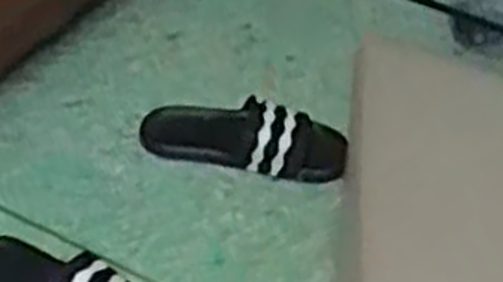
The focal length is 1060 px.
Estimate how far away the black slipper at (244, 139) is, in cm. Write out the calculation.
Edge pixels: (143, 118), (347, 157)
True size across the view ≈ 24.6 cm
Size in pixels = √((347 - 143)² + (157 - 118)²) = 208 px
Distance = focal length × true size / size in pixels = 1060 × 24.6 / 208 = 125.4 cm
